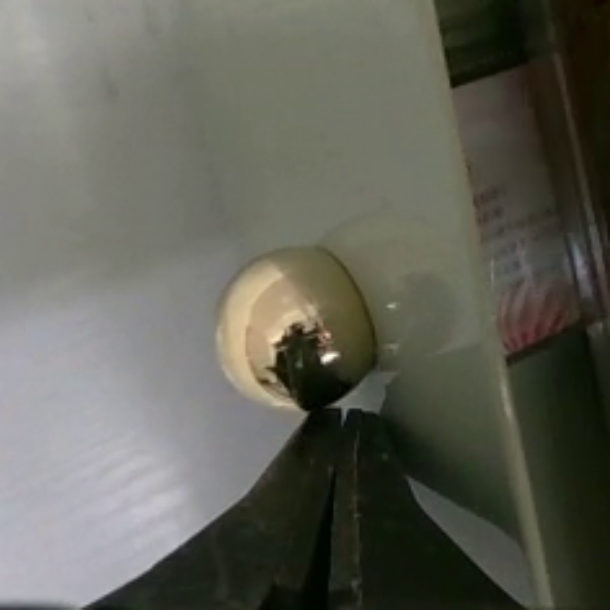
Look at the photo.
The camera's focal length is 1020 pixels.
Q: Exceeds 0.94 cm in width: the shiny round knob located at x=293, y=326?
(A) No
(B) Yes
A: (B) Yes
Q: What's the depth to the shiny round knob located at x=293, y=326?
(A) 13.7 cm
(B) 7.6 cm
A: (A) 13.7 cm
